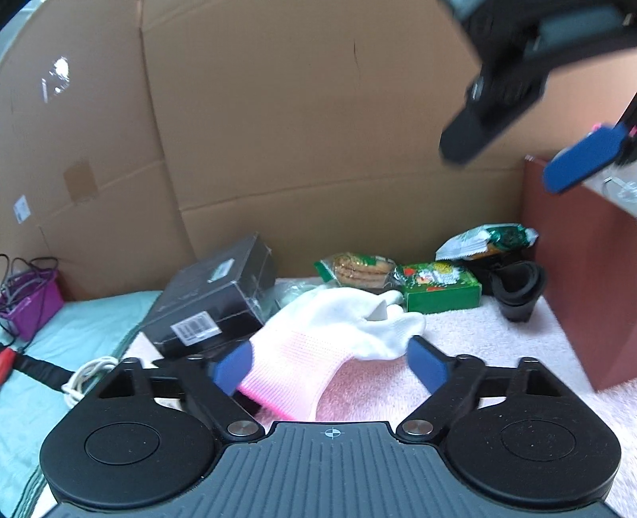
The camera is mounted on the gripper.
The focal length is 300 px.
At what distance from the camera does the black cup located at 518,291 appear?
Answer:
18.7 cm
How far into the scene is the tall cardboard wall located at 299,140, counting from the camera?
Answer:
24.9 cm
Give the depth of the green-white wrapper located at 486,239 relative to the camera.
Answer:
21.6 cm
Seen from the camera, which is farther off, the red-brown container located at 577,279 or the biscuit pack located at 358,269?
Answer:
the biscuit pack
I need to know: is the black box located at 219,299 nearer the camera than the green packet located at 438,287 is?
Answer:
yep
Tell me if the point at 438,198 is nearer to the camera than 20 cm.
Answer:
nope
